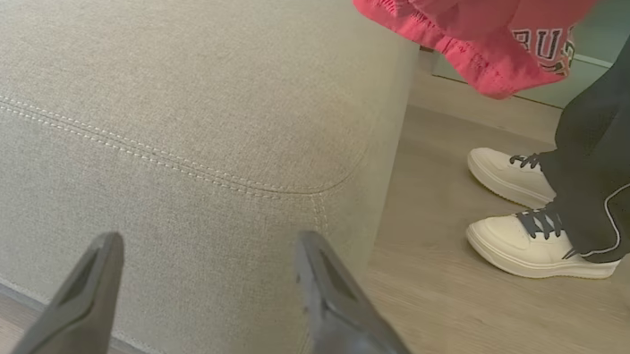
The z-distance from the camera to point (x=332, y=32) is 539 mm.
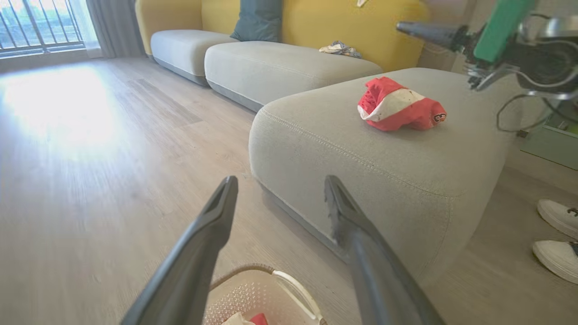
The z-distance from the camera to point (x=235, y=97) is 1403 mm.
